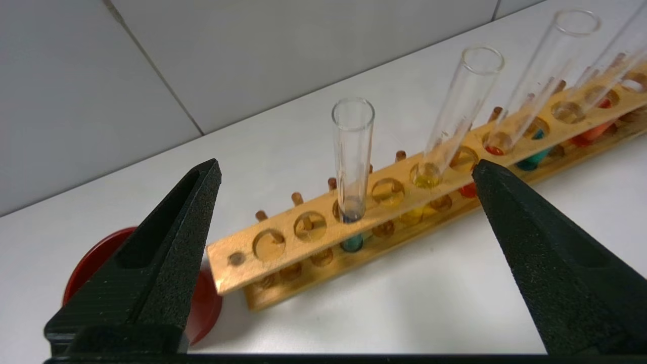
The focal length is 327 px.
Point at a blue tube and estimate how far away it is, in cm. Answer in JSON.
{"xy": [352, 152], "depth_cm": 15.0}
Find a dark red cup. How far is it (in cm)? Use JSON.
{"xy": [91, 257], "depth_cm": 23.1}
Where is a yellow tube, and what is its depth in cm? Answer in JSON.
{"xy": [454, 115], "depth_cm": 17.2}
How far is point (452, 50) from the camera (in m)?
0.41
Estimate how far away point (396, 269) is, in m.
0.28
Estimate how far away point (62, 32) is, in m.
0.26
